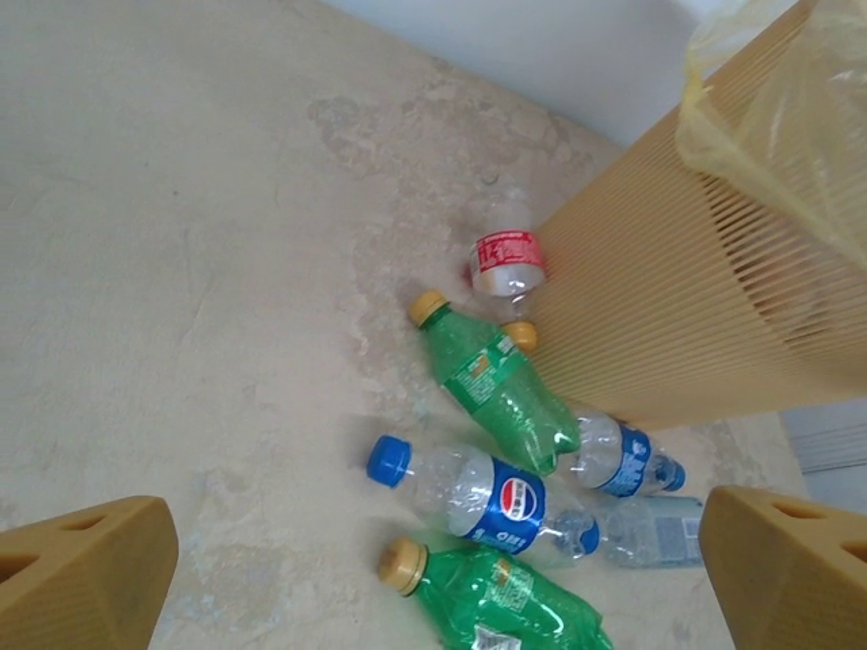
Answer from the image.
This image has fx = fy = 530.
Please report the distance between the lens and the blue-capped bottle at (x=462, y=490). In inches, please. Just the number.
=> 13.0
Which side of the fingers is the green bottle at (x=482, y=596) on, and how far over? In inches, please. Just the number. Count right as positive.
=> +1.3
how far left-right is the blue-capped bottle at (x=462, y=490) relative to the hand
In inches, please. Just the number. Use signs: + is right.
=> +0.8
what is distance of the green bottle at (x=482, y=596) to the camera
In inches, please. Just the number.
=> 13.0
vertical gripper-frame offset to the green bottle at (x=482, y=596)? In inches, please. Just the number. Count up as positive.
=> -9.0
